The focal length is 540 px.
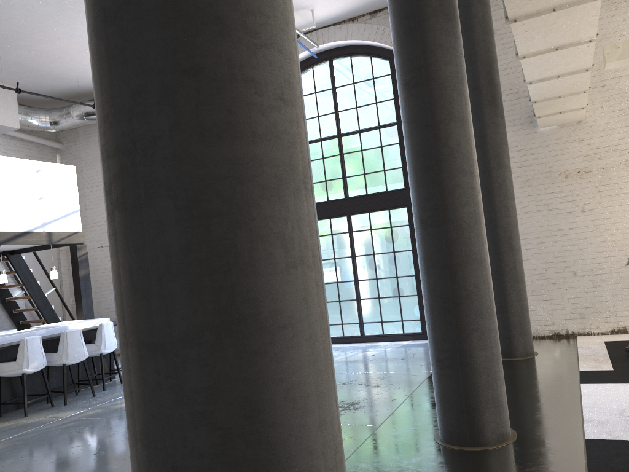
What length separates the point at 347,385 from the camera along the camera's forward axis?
20.6 feet

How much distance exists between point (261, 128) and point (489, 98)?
625cm

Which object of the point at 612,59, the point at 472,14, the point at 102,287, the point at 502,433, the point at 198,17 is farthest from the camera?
the point at 102,287

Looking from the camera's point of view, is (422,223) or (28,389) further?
(28,389)

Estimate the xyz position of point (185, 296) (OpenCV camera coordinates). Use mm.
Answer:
(-273, 110, 1152)

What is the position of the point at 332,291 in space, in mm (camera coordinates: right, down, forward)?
(310, 834, 9631)

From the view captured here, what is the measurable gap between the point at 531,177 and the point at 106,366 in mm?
6996

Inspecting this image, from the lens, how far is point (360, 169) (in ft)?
30.7

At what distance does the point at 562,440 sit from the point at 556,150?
5054 millimetres

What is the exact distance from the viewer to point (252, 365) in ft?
3.80

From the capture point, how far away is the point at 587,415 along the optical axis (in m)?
4.33

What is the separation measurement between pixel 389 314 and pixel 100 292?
625cm

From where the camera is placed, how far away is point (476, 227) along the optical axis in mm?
3993

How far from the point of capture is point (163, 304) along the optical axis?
1164 millimetres

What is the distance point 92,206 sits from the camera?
11.6m

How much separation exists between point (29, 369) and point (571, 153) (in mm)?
7712

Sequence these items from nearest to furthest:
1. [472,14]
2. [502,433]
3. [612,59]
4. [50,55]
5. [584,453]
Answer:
[584,453]
[502,433]
[612,59]
[472,14]
[50,55]

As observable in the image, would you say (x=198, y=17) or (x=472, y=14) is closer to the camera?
(x=198, y=17)

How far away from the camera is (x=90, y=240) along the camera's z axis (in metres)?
11.6

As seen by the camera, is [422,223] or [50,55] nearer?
[422,223]

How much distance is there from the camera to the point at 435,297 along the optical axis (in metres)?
4.04

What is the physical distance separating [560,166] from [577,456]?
5200 millimetres

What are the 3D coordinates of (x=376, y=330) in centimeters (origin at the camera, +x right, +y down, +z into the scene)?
(106, 148, 929)
